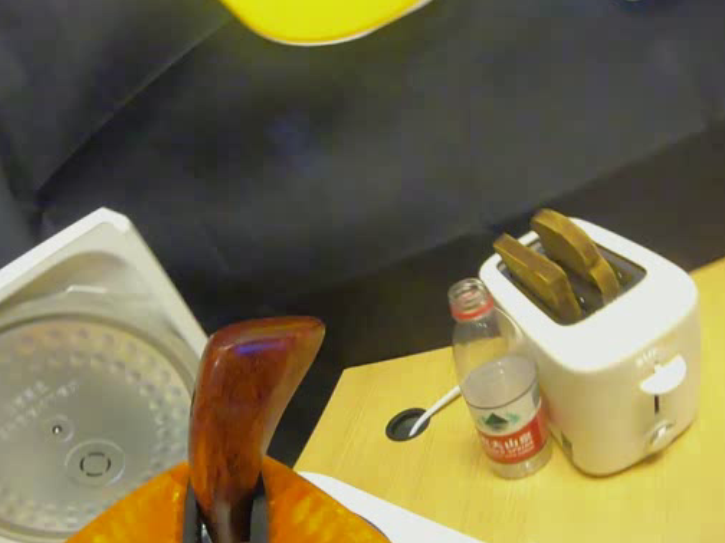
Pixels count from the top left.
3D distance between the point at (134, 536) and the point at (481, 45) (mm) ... 549
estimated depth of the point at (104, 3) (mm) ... 477
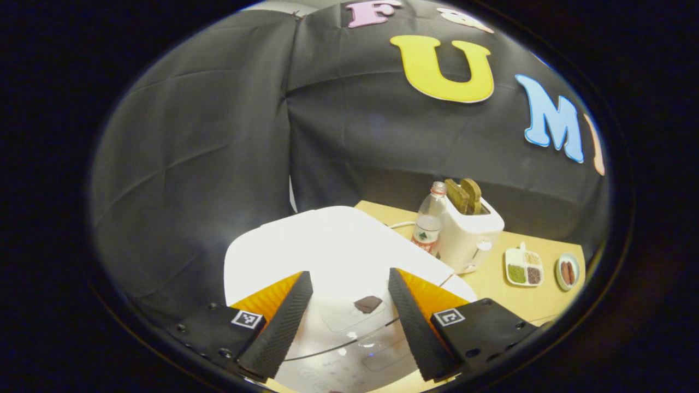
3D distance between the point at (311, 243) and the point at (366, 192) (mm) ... 501
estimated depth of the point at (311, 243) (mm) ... 215
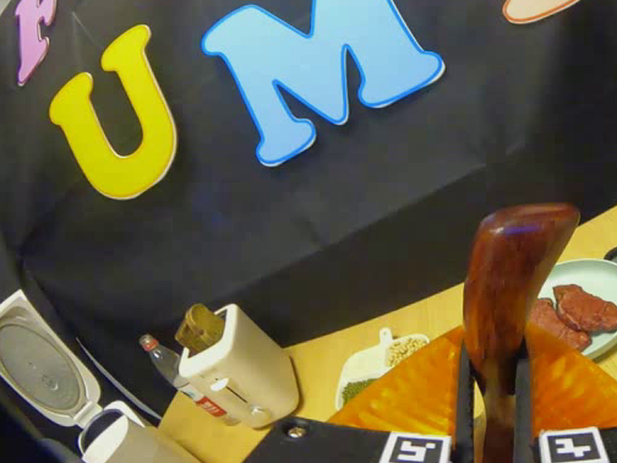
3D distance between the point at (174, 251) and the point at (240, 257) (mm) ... 167
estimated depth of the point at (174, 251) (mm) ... 832
